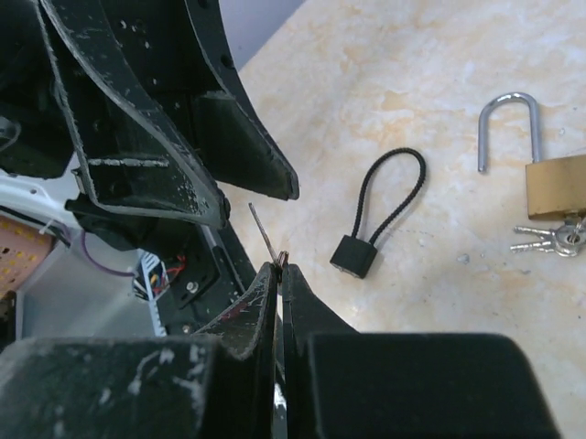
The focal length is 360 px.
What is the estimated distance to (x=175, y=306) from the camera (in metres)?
0.45

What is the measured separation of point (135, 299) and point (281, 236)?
0.827ft

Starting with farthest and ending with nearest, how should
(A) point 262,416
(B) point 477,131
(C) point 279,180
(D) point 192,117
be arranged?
1. (B) point 477,131
2. (D) point 192,117
3. (C) point 279,180
4. (A) point 262,416

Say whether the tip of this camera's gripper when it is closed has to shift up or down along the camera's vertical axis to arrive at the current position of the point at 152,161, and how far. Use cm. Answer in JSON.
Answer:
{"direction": "up", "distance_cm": 4.6}

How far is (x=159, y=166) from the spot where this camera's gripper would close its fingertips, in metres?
0.07

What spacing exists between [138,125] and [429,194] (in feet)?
0.85

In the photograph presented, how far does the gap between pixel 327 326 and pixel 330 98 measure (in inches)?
16.68

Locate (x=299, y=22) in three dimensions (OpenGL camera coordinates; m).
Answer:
(0.012, 0.330, -0.587)

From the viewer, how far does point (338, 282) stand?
1.123ft

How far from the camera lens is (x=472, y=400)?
1.21 inches

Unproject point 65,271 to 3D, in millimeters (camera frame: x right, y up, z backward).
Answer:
(-433, -93, -676)

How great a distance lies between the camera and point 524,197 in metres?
0.28

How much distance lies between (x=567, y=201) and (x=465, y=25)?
24.5cm

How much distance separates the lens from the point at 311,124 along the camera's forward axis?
0.46m

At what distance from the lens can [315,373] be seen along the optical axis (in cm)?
3.3

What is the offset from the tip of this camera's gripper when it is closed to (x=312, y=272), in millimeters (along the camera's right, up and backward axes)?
(24, -30, -215)

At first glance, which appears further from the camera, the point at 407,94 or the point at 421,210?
the point at 407,94

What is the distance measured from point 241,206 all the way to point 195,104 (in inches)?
11.08

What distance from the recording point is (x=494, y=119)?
32.2 centimetres

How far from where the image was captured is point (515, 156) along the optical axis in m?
0.30

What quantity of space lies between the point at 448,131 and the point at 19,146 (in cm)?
35.5

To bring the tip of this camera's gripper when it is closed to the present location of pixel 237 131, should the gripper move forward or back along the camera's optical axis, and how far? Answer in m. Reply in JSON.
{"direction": "forward", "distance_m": 0.027}

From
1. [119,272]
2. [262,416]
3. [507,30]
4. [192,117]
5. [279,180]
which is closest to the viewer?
[262,416]

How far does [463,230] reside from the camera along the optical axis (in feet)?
0.97

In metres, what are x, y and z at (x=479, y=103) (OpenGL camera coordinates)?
(0.177, 0.113, -0.338)

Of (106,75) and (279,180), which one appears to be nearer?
(106,75)

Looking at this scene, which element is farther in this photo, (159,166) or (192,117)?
(192,117)
